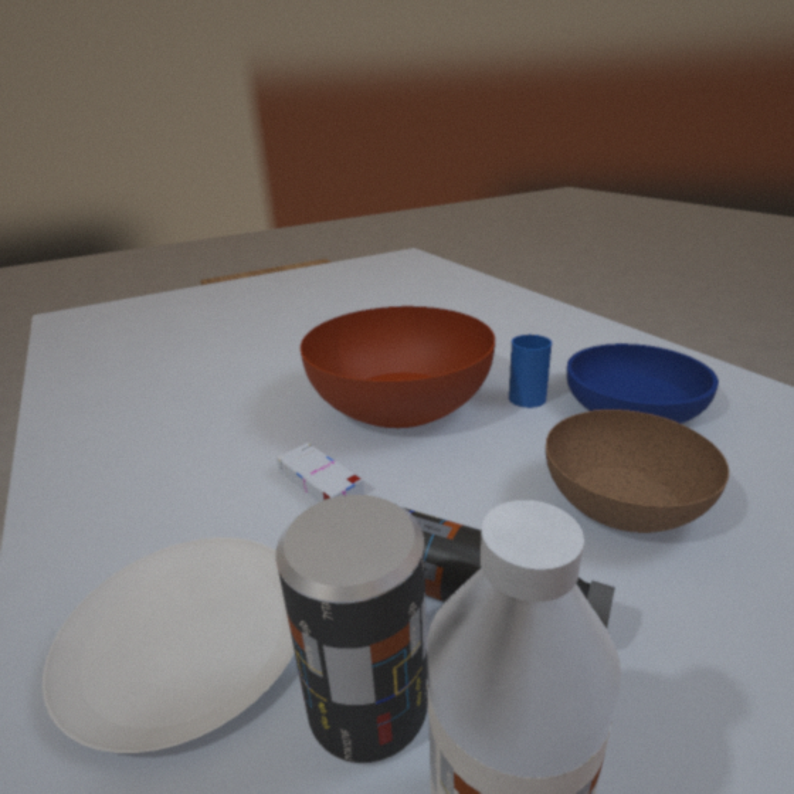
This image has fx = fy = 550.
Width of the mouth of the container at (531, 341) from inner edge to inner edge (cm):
3.8
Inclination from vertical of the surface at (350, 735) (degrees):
0
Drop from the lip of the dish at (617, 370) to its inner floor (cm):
3.1
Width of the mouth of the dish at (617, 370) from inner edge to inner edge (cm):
13.5
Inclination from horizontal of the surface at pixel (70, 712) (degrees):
26
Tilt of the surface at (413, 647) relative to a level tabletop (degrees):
90
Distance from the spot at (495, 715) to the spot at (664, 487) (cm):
34.2
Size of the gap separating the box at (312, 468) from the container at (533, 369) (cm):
20.9
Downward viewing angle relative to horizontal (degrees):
28
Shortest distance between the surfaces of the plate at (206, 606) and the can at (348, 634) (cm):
1.7
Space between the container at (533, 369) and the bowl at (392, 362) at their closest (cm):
1.8
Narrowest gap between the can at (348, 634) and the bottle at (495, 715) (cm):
2.2
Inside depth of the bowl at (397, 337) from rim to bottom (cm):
7.0
